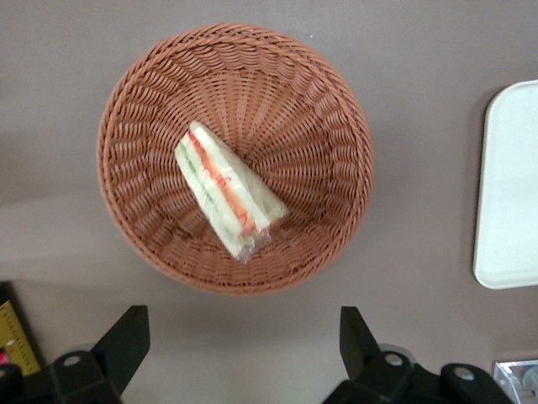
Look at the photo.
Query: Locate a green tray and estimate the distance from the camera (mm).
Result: I can't spot any green tray.
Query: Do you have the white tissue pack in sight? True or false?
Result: False
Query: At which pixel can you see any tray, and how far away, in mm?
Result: (509, 186), 401 millimeters
